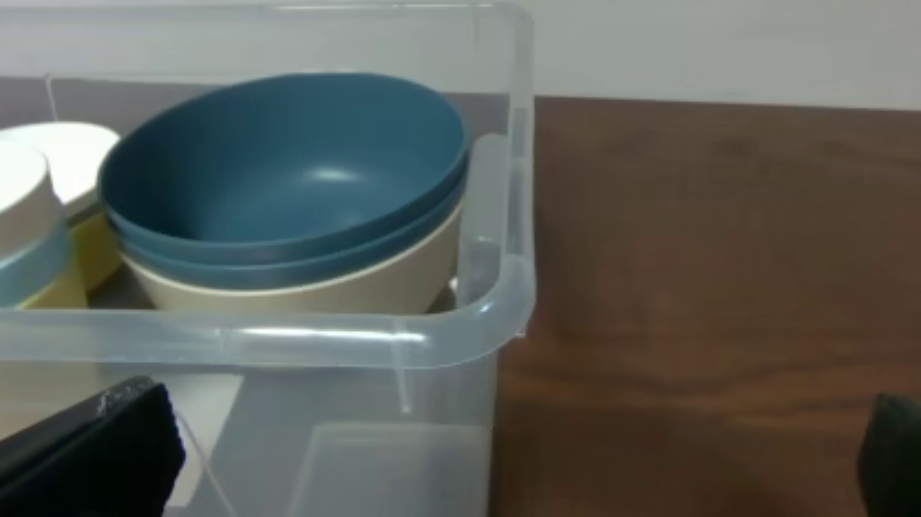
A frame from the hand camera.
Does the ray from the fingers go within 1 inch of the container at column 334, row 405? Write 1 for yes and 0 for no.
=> 0
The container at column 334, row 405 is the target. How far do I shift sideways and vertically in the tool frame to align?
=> left by 1.8 inches; down by 2.2 inches
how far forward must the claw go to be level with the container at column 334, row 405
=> 2.8 inches
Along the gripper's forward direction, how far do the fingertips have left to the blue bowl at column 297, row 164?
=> 11.8 inches
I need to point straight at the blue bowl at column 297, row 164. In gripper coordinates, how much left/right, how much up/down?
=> left by 4.8 inches; down by 3.4 inches
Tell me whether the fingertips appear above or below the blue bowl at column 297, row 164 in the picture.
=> below
